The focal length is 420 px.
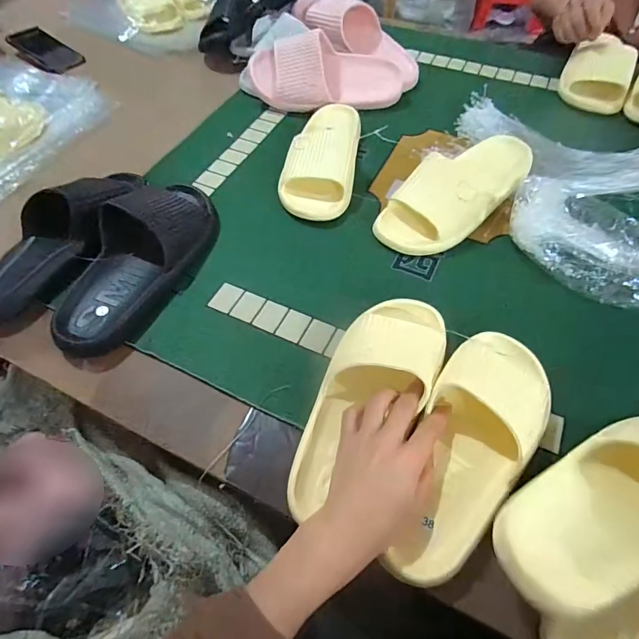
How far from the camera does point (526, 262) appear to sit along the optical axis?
1.659 ft

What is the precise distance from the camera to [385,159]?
65.2 cm

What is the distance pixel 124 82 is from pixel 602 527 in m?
1.752

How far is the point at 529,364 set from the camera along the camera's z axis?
419 mm

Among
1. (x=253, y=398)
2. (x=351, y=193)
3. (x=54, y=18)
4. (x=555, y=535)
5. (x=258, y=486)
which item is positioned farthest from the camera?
(x=54, y=18)

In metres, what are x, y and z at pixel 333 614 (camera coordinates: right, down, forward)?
(0.015, 0.314, 0.444)

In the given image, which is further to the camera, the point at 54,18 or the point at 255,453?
the point at 54,18

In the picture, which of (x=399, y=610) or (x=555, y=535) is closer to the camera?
(x=555, y=535)

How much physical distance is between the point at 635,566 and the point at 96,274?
1.899 feet

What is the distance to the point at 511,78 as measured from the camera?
2.577ft

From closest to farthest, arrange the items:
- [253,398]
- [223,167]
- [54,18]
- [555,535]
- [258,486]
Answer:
1. [555,535]
2. [258,486]
3. [253,398]
4. [223,167]
5. [54,18]

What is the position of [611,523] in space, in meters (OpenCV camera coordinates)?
(0.220, 0.154, 0.314)

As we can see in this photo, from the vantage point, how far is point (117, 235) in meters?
0.515

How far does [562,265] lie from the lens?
1.618 feet

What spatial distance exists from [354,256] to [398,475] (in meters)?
0.294

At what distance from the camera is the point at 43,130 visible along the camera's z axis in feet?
2.351

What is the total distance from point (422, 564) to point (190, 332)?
0.325 m

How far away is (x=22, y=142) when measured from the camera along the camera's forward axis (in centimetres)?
69.1

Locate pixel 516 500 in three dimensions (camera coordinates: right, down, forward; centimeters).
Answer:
(15.7, 14.4, 33.3)

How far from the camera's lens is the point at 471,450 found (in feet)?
1.244

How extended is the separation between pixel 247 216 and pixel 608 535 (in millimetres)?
507

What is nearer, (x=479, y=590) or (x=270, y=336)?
(x=479, y=590)

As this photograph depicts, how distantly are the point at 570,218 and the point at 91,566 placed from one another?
0.745 metres
